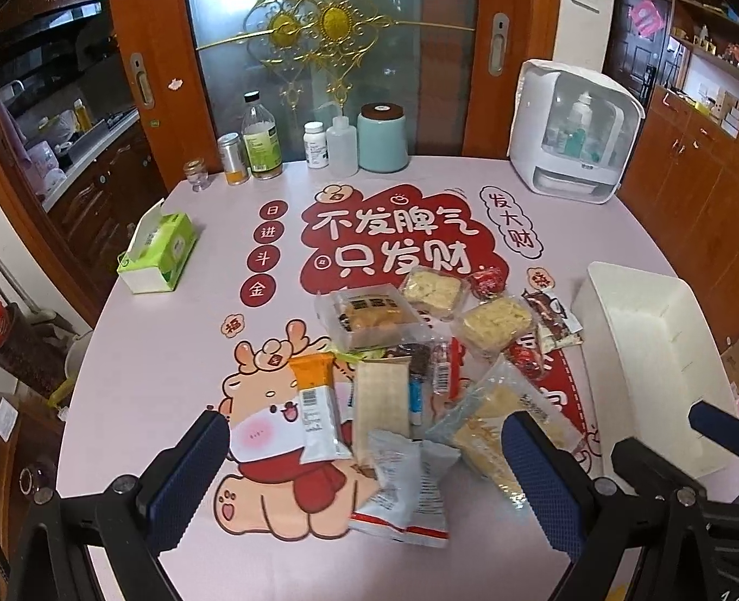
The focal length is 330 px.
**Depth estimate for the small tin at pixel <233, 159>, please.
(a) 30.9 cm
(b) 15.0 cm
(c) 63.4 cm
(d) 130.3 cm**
(c)

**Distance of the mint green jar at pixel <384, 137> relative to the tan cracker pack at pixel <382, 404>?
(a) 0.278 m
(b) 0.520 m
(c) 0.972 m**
(b)

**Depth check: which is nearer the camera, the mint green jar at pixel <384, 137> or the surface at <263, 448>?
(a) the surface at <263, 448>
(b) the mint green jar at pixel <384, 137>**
(a)

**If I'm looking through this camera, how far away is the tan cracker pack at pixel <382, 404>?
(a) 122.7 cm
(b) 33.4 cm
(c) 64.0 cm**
(b)

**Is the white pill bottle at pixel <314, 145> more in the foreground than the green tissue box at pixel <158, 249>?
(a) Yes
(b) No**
(b)

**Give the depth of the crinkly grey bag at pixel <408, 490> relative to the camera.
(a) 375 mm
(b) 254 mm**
(b)

